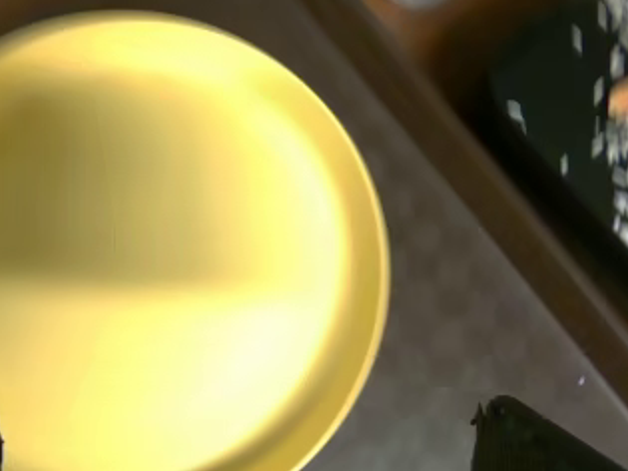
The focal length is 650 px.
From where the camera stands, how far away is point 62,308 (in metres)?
0.232

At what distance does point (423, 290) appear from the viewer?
0.864 ft

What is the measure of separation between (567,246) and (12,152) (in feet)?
0.720

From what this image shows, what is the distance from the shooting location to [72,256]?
9.27 inches

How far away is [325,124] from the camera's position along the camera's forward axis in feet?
0.830

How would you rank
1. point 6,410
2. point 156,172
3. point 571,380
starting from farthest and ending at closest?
1. point 571,380
2. point 156,172
3. point 6,410

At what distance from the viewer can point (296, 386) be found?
0.238 metres

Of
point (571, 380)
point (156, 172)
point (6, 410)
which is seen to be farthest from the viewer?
point (571, 380)

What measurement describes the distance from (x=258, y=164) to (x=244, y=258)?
0.037m

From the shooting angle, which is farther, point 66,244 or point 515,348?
point 515,348

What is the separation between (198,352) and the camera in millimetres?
239

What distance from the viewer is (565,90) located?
291 millimetres

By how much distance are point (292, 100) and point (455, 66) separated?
78 millimetres

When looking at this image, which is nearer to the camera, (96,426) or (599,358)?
(96,426)

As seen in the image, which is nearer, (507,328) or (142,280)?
(142,280)

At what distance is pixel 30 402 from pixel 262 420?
84 millimetres

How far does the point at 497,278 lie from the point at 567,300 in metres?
0.027

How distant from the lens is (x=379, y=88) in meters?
0.276

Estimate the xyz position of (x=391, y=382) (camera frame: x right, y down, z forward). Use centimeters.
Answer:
(2.8, 5.5, 25.4)

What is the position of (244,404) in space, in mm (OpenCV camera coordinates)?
(-26, 61, 238)

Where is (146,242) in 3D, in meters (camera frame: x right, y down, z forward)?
(-0.064, 0.003, 0.242)

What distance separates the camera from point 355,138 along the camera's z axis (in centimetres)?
27.1

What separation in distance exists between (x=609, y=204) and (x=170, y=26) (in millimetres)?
194
